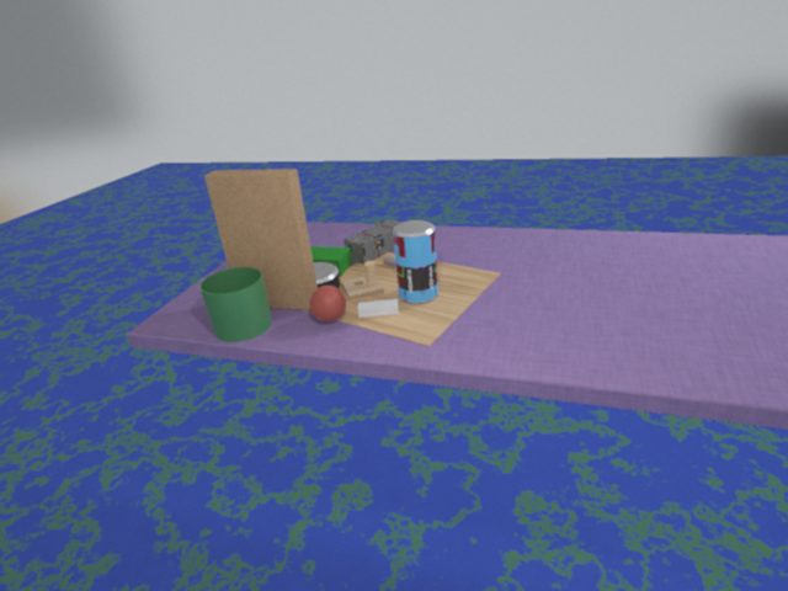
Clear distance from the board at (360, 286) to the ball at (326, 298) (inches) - 1.4 inches
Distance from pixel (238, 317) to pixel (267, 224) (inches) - 5.8 inches
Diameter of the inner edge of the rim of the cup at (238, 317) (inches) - 3.5 inches
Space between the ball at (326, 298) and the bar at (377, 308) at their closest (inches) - 0.7 inches
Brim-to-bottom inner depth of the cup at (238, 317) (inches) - 3.2 inches
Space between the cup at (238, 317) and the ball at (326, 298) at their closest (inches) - 2.6 inches
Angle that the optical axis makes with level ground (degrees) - 28 degrees
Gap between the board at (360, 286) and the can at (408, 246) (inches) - 1.0 inches
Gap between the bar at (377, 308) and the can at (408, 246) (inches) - 0.7 inches
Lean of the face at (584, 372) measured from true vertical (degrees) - 90 degrees
